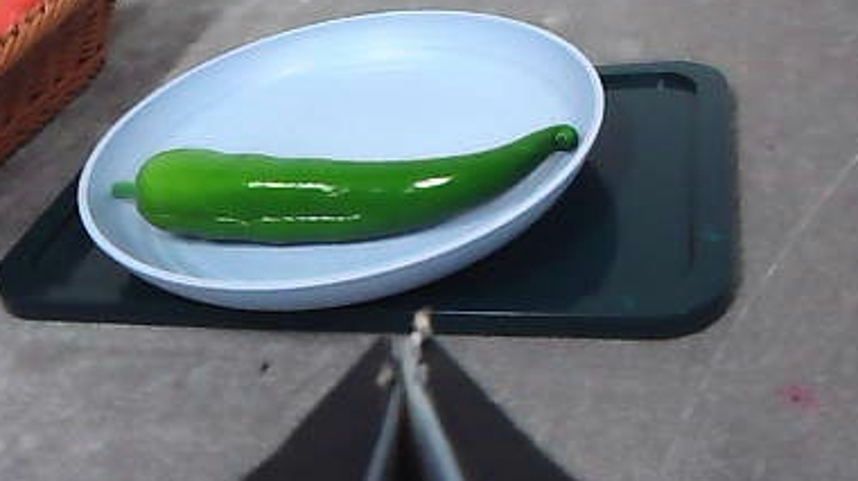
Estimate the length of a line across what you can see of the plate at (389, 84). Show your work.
Real size ≈ 18.8 cm
Edge pixels: (83, 226), (602, 97)
Size in pixels = √((602 − 83)² + (226 − 97)²) = 535 px
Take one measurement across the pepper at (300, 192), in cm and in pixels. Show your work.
Real size ≈ 13.7 cm
Edge pixels: (137, 203), (520, 179)
Size in pixels = √((520 − 137)² + (203 − 179)²) = 384 px
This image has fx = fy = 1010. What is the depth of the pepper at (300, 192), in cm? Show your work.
Distance = focal length × real size ÷ size in pixels = 1010 × 13.7 ÷ 384 = 36.0 cm
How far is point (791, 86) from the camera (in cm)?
41.2
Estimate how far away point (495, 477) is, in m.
0.091
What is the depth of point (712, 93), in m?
0.406
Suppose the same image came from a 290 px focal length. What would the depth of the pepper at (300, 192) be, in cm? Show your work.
Distance = focal length × real size ÷ size in pixels = 290 × 13.7 ÷ 384 = 10.3 cm
